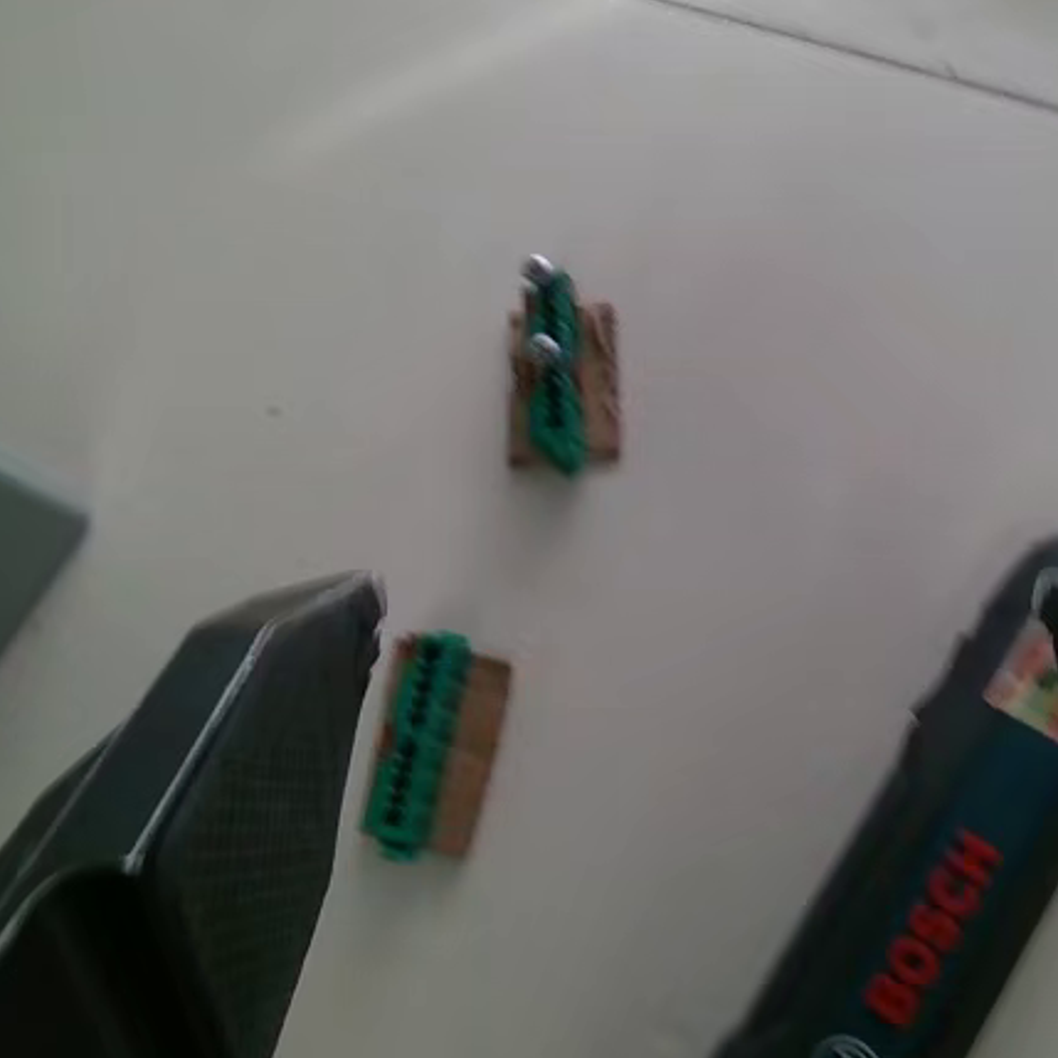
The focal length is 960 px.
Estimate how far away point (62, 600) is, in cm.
25.1
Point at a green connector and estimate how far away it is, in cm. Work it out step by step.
Location: (398, 815)
Edges: (389, 857), (445, 633)
Apparent span = √((445 - 389)² + (857 - 633)²) = 231 px
Real span ≈ 4.9 cm
Distance = focal length × real span / apparent span = 960 × 4.9 / 231 = 20.4 cm
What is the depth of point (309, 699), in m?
0.08
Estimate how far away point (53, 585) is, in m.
0.25
